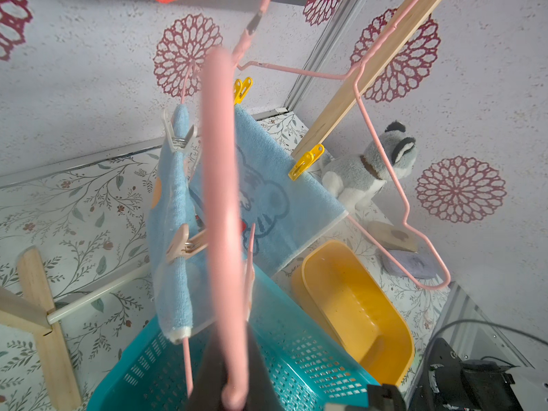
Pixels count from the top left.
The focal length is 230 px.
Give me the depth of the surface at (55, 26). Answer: 27 cm
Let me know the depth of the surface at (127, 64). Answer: 38 cm
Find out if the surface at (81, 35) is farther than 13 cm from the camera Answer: Yep
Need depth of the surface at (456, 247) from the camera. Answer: 73 cm
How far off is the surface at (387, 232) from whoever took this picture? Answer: 70 cm
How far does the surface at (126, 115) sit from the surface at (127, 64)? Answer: 10 cm
